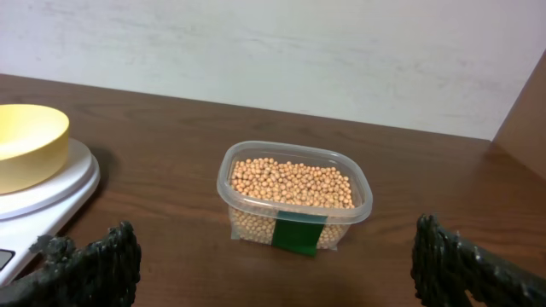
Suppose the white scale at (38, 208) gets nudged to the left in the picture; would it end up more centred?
No.
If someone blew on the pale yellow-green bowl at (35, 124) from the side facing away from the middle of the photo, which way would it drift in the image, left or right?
Right.
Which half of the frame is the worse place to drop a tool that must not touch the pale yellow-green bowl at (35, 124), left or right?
Left.
